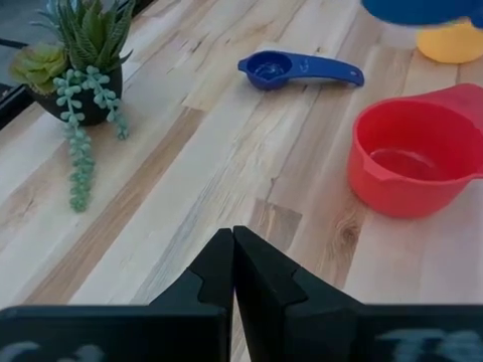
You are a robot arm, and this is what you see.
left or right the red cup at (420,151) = right
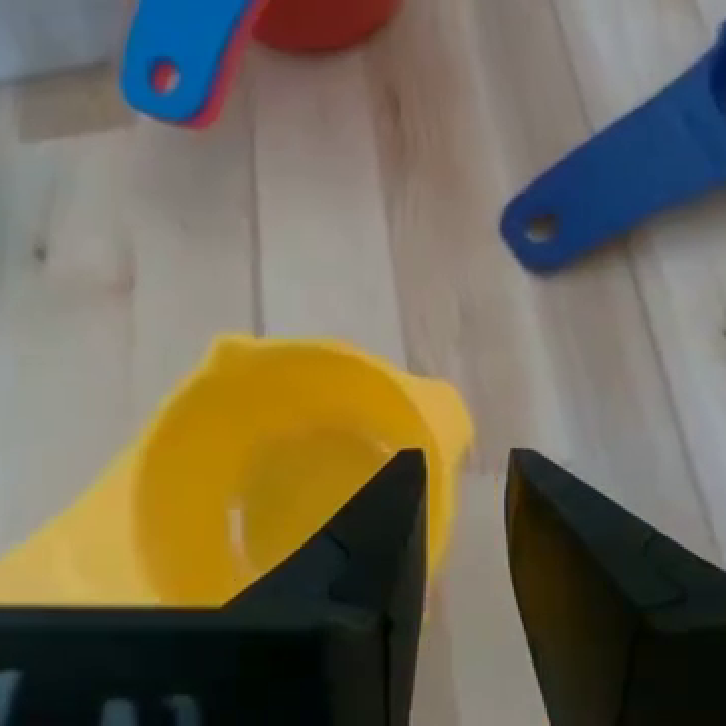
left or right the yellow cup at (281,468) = left
